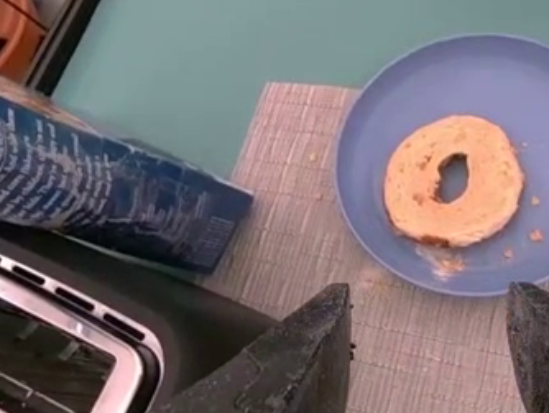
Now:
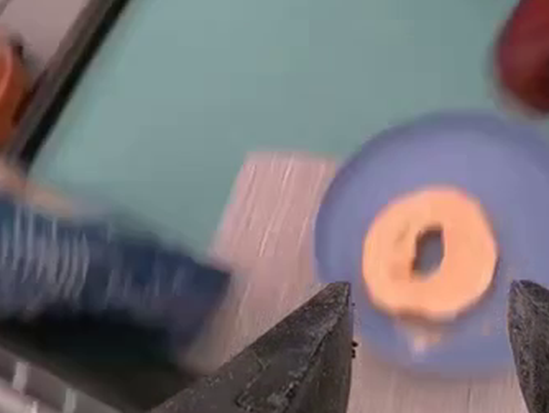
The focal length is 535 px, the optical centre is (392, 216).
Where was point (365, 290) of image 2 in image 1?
[386, 216]
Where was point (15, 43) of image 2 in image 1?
out of view
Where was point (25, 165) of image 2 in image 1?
[45, 97]
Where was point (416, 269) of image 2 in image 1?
[439, 194]
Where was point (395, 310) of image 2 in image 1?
[416, 235]
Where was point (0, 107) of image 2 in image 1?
[18, 49]
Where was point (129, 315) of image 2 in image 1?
[153, 237]
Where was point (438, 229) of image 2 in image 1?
[462, 155]
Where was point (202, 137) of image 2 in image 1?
[220, 66]
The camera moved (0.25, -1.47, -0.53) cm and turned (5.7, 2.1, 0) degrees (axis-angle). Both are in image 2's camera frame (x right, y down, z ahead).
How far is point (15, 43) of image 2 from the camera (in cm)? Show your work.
Match in image 1: out of view, so can't triangulate
Estimated depth ≈ 164.7 cm
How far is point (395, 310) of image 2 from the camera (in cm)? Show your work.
Match in image 1: (416, 235)
Lens distortion: small
Corrected for the turn = (416, 235) rotated by (-5.7, -2.1, 0) degrees = (396, 289)
Shift in y = 289 - 310 = -21 px
Pixels from centre = 289 - 216 = 73 px
Depth = (focal length * move down - pixels from centre * move ahead) / shift = (535 * (-1.47) - 73 * (-0.53)) / (-21) = (-786.45 - (-38.69)) / (-21) = -747.76 / (-21) = 35.6 cm
